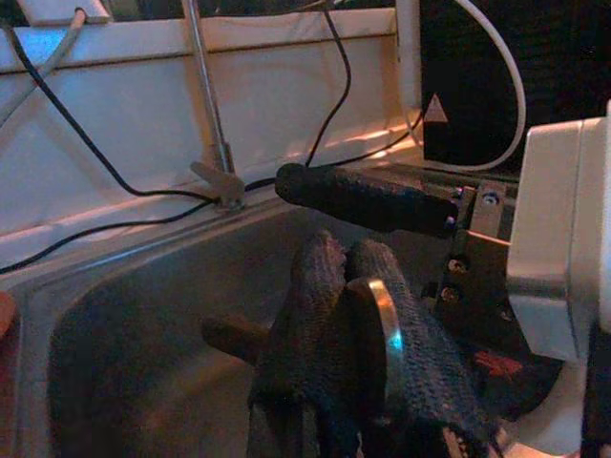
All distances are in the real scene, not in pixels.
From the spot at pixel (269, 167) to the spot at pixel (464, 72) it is 29.7cm.
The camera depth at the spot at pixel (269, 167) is 58.2cm.
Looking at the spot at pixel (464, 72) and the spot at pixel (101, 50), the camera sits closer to the spot at pixel (101, 50).
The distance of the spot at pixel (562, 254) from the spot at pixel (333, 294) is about 4.8cm.
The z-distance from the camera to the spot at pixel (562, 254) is 7.7cm.
